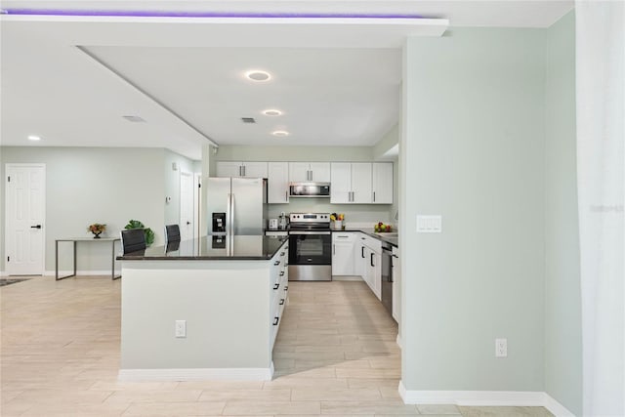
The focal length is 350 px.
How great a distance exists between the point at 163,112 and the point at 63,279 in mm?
4004

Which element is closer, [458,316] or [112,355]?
[458,316]

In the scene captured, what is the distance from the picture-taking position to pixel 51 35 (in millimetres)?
2281

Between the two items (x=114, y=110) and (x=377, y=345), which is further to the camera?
(x=114, y=110)

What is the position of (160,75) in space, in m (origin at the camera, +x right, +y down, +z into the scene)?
(-1.34, -1.17, 3.11)

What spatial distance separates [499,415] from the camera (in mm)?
2150

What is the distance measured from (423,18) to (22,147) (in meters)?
7.45

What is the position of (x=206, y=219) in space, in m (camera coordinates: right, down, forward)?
(-1.73, 0.18, 5.77)

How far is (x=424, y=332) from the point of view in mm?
2289

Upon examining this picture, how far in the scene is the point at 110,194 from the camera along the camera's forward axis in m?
6.57

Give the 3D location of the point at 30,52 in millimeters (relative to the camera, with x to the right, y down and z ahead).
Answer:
(-2048, -1136, 2561)

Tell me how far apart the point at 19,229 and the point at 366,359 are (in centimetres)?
695

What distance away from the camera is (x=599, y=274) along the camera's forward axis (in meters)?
1.48

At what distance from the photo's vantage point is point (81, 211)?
655 cm

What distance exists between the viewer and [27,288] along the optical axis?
546 cm

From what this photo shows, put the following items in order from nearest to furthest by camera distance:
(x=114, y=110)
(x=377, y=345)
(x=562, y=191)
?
(x=562, y=191) → (x=377, y=345) → (x=114, y=110)

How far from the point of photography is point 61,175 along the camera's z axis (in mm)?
6516

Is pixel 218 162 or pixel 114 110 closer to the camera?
pixel 114 110

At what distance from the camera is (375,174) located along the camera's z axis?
21.2 feet

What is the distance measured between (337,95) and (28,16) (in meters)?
2.47

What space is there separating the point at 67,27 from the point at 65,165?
210 inches

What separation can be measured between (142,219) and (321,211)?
337 cm

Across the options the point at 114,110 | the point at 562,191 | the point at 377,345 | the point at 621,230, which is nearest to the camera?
the point at 621,230
